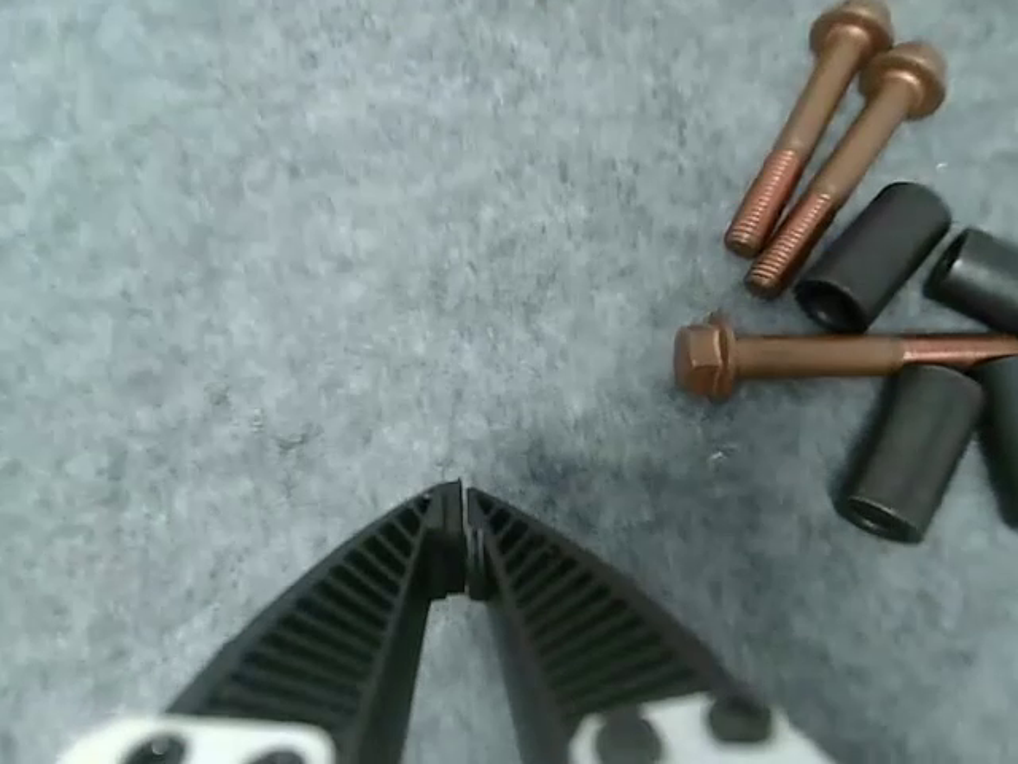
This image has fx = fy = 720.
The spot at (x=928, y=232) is 1.5 cm above the tabletop.
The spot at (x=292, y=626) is 6.4 cm above the tabletop.
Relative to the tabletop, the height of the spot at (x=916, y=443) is 1.6 cm.
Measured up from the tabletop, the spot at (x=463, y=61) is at 0.0 cm.
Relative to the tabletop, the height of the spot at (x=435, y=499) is 3.9 cm.
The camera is 16.1 cm above the tabletop.
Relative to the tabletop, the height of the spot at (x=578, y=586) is 5.5 cm.
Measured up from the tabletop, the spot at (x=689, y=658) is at 6.8 cm.
